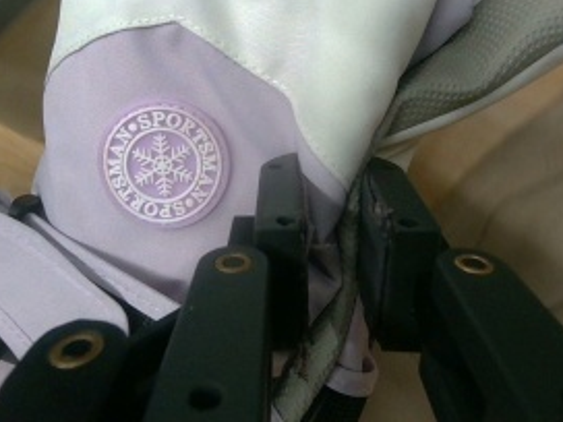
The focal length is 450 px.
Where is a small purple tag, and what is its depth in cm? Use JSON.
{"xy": [166, 168], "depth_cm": 11.3}
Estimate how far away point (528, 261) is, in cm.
17.5
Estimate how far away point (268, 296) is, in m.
0.064
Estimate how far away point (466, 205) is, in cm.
19.2
